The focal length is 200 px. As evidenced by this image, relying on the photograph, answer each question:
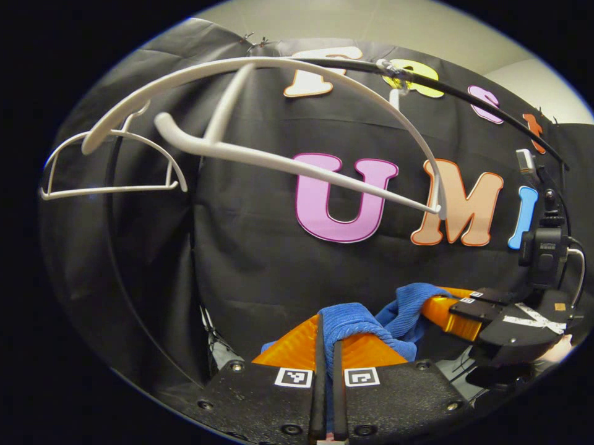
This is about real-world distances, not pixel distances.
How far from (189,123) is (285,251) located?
1.813 ft

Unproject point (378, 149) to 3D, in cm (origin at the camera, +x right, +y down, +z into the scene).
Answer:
(22.0, -23.5, 48.7)

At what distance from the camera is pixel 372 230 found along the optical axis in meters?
0.534

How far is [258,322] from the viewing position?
0.617 m

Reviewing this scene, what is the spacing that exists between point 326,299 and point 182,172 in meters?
0.644

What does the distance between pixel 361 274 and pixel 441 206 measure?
39.3cm

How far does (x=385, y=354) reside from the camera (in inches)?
2.84

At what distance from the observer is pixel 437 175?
7.67 inches

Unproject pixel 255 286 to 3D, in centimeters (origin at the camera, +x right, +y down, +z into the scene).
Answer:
(-14.2, 23.6, 61.3)

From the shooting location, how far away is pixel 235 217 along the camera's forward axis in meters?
0.616

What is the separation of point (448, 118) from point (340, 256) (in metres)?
0.612

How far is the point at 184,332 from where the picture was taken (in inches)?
21.46

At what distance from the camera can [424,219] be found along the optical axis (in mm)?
462

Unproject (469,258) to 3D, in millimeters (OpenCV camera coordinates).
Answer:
(536, 128, 440)

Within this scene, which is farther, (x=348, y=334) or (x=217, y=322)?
(x=217, y=322)

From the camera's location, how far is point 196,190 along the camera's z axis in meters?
0.627

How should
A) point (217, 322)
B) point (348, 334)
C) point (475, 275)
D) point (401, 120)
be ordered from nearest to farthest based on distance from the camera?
point (348, 334) < point (401, 120) < point (475, 275) < point (217, 322)

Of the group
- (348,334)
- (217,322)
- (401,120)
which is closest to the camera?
(348,334)

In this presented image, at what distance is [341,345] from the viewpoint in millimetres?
87

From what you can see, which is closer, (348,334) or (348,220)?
(348,334)

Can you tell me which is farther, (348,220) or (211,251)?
(211,251)

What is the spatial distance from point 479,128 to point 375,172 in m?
0.440

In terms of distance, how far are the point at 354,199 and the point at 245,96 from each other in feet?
1.979
